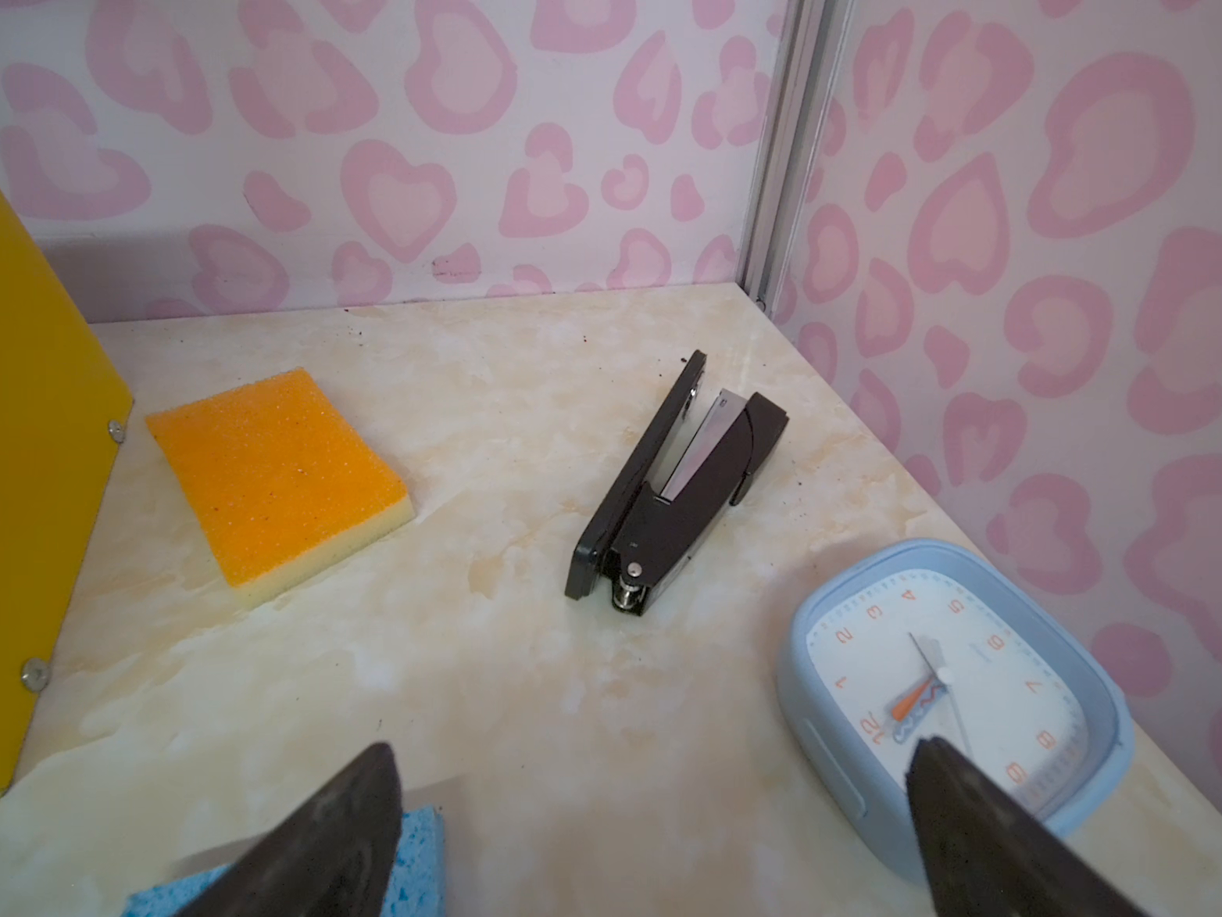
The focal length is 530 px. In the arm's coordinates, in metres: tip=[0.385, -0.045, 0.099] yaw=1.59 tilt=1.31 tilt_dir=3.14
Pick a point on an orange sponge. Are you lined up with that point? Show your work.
Orange sponge: pixel (296, 496)
Spot straight below the gripper: (627, 903)
Offset right in the picture ~ -0.148 m
Offset up in the picture ~ 0.128 m
Picture right, in the arm's axes = (cos(yaw), sin(yaw)) = (cos(1.59), sin(1.59)) = (-0.019, 1.000)
Picture up, in the arm's axes = (-sin(yaw), cos(yaw)) = (-1.000, -0.019)
Move = offset right * picture right + offset up * picture up = -0.148 * (-0.019, 1.000) + 0.128 * (-1.000, -0.019) = (-0.125, -0.150) m
Target = tip + move = (0.385, -0.045) + (-0.125, -0.150) = (0.260, -0.195) m
Length of the move = sqrt((-0.125)**2 + (-0.150)**2) = 0.195 m
Lined up (within 0.02 m)? 0.195 >= 0.02, so no
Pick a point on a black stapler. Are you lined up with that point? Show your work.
Black stapler: pixel (645, 529)
Spot straight below the gripper: (627, 903)
Offset right in the picture ~ 0.004 m
Offset up in the picture ~ 0.113 m
Picture right, in the arm's axes = (cos(yaw), sin(yaw)) = (cos(1.59), sin(1.59)) = (-0.019, 1.000)
Picture up, in the arm's axes = (-sin(yaw), cos(yaw)) = (-1.000, -0.019)
Move = offset right * picture right + offset up * picture up = 0.004 * (-0.019, 1.000) + 0.113 * (-1.000, -0.019) = (-0.113, 0.002) m
Target = tip + move = (0.385, -0.045) + (-0.113, 0.002) = (0.272, -0.043) m
Length of the move = sqrt((-0.113)**2 + 0.002**2) = 0.113 m
Lined up (within 0.02 m)? 0.113 >= 0.02, so no
